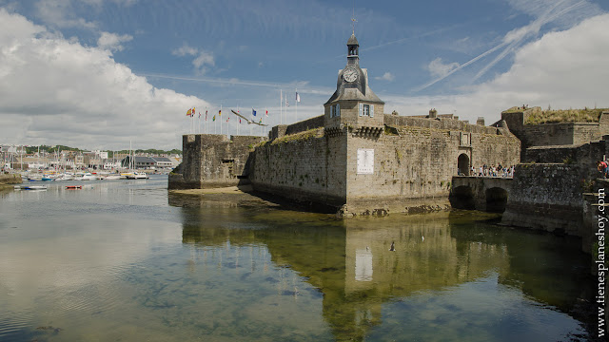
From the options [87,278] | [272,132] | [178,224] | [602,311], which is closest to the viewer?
[602,311]

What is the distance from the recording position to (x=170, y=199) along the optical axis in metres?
36.0

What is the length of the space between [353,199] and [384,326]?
1530 centimetres

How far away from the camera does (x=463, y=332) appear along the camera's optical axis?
8.75m

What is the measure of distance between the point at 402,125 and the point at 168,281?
1981 cm

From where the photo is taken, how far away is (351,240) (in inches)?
694

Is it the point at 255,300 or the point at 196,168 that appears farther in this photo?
the point at 196,168

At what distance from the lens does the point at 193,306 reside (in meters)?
10.0

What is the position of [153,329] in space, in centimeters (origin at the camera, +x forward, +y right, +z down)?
(868, -328, 345)

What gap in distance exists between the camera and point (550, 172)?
64.1 feet

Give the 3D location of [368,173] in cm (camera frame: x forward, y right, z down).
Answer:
(2477, 399, 15)

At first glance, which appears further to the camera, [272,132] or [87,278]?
[272,132]

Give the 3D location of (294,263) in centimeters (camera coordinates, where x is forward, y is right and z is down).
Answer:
(1405, -35, 327)

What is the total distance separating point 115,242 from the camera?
56.7ft

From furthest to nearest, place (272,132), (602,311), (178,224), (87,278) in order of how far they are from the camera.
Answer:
1. (272,132)
2. (178,224)
3. (87,278)
4. (602,311)

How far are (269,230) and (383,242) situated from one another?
5.92m

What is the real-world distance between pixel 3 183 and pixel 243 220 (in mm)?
50606

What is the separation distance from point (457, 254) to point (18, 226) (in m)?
21.8

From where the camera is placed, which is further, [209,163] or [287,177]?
[209,163]

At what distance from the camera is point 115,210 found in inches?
1125

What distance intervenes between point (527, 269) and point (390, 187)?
12751mm

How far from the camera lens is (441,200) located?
2797 centimetres

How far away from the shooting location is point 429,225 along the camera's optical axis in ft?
72.0
